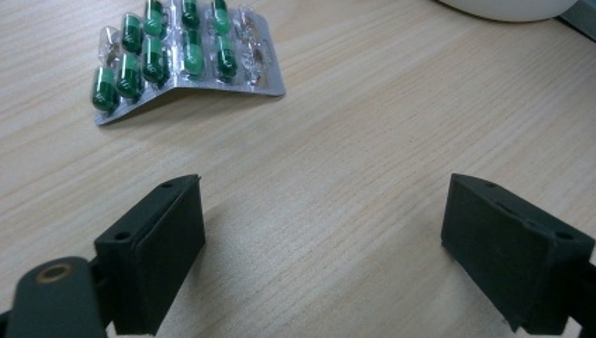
### Work out whether the blister pack at pixel (184,59) or the spot at pixel (83,265) is the more distant one.
For the blister pack at pixel (184,59) versus the spot at pixel (83,265), the deeper object is the blister pack at pixel (184,59).

### Work out whether the spot at pixel (256,310) or the spot at pixel (149,109) is the more distant one.
For the spot at pixel (256,310) versus the spot at pixel (149,109), the deeper object is the spot at pixel (149,109).

### Work out whether the spot at pixel (62,72) or the spot at pixel (198,214) is the more distant one.
For the spot at pixel (62,72) versus the spot at pixel (198,214), the deeper object is the spot at pixel (62,72).

### Work out whether the spot at pixel (307,321) or the spot at pixel (248,58) is the more distant one.
For the spot at pixel (307,321) versus the spot at pixel (248,58), the deeper object is the spot at pixel (248,58).

### How far is the spot at pixel (256,310) to the blister pack at pixel (184,59)? Answer in cm.
As the crow flies, the spot at pixel (256,310) to the blister pack at pixel (184,59) is 9.4 cm.

### Length of the straight line joining the spot at pixel (149,109) and the spot at pixel (248,58)? Answer in cm.
The vector from the spot at pixel (149,109) to the spot at pixel (248,58) has a length of 4.8 cm.

